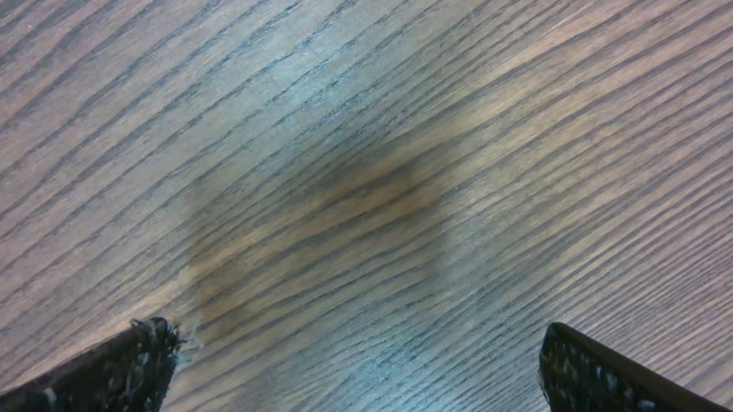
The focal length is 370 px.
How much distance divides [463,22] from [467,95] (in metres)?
0.027

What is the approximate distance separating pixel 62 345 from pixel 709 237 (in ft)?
0.886

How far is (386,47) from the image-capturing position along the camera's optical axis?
13.8cm

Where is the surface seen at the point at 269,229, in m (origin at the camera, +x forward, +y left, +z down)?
(0.145, 0.036, 0.010)

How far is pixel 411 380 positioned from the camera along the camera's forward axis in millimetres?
157

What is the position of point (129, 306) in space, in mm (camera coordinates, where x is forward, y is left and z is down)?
(145, 92, 40)

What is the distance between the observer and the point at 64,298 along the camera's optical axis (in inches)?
5.64

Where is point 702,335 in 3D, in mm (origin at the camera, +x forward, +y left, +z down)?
(163, -150, 58)

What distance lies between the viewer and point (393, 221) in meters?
0.147

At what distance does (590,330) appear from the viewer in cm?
15.9

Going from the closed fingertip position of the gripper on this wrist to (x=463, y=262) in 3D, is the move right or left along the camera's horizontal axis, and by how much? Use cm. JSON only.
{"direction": "right", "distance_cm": 4.1}

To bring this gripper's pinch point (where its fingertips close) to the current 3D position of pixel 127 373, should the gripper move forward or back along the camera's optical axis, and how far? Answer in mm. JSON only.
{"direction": "back", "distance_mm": 18}

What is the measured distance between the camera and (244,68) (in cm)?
13.6

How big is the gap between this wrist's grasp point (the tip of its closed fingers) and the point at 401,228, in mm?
61

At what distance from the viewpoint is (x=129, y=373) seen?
0.252ft

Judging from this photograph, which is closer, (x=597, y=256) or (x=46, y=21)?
(x=46, y=21)

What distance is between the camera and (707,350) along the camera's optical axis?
164 mm

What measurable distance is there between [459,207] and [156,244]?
119mm

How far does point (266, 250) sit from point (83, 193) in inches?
2.81

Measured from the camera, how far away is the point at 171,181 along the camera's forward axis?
5.50 inches

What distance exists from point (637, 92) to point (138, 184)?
198 millimetres

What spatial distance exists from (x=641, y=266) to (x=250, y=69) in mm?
178

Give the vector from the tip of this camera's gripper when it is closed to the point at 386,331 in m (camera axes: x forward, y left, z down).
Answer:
(0.059, -0.010, 0.018)
